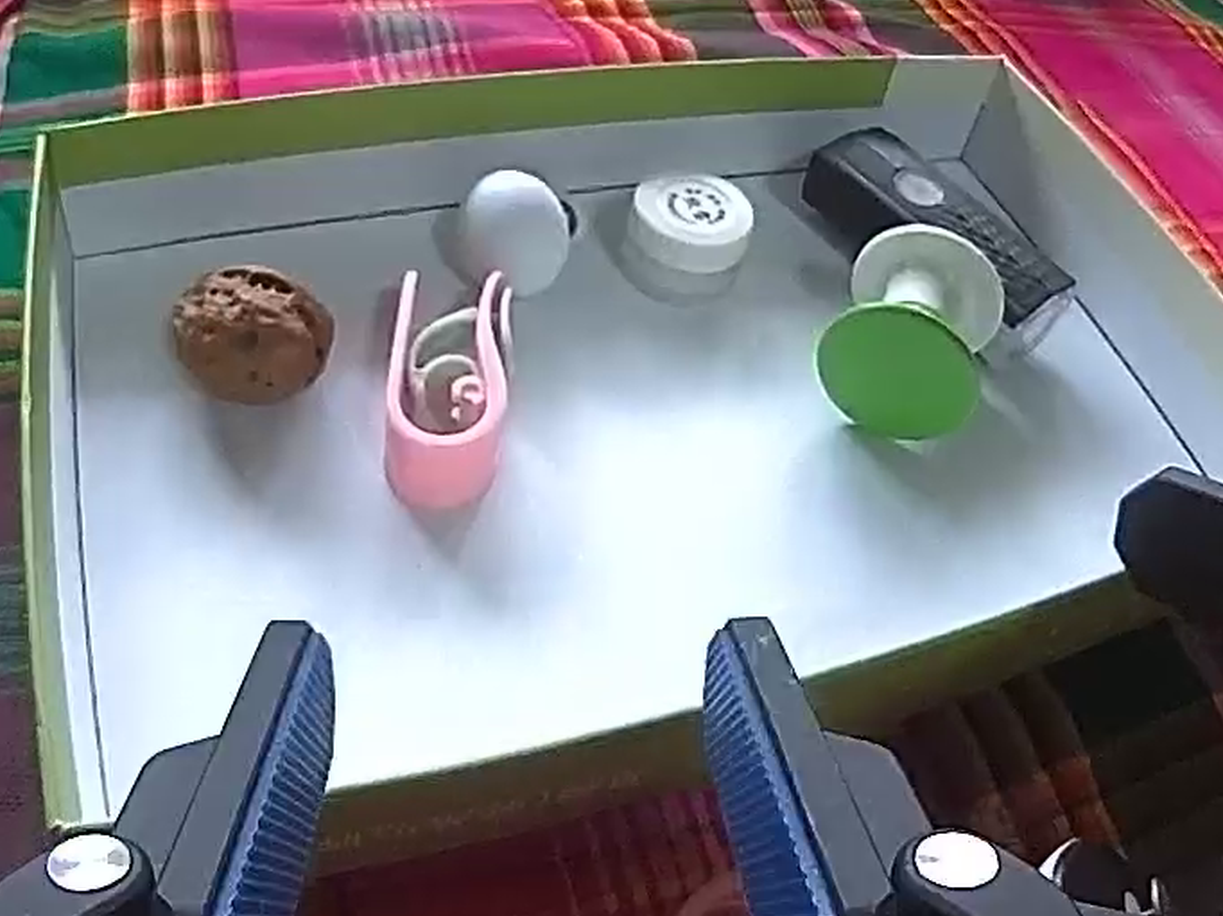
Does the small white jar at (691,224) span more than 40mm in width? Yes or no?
no
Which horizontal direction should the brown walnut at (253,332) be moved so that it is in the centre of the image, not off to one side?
right
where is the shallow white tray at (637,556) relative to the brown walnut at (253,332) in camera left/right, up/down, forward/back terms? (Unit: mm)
right 68mm, down 40mm and forward 2mm
